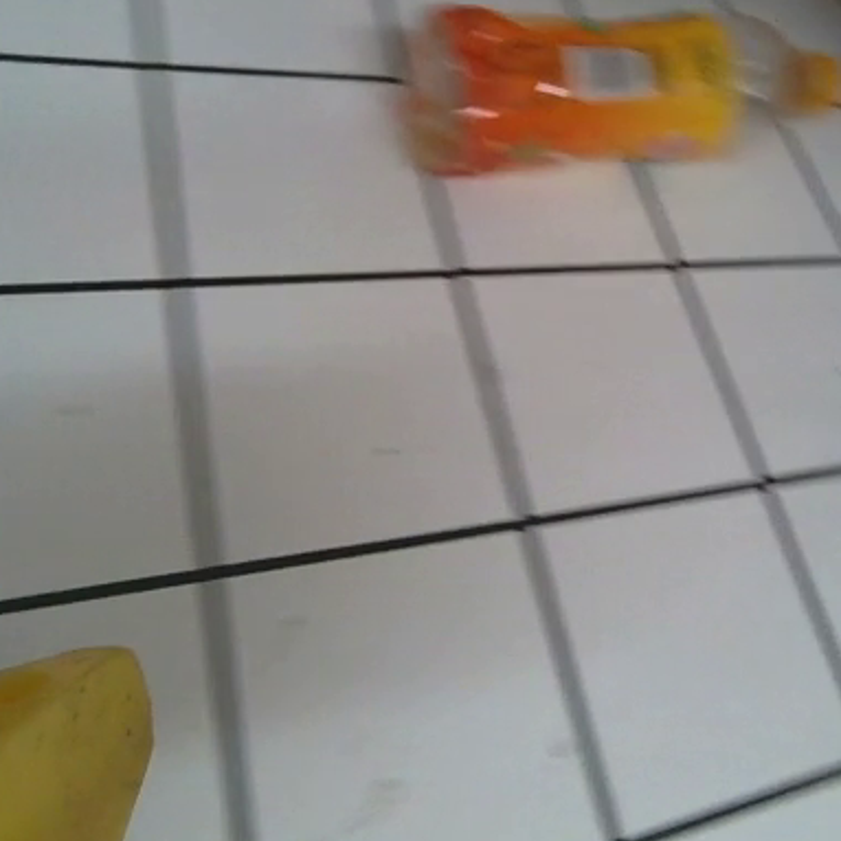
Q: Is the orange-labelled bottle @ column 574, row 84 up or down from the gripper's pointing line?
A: Go up.
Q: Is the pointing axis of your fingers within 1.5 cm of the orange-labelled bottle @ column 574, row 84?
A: no
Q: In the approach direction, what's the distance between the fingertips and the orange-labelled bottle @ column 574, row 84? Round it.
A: Around 11 in forward.
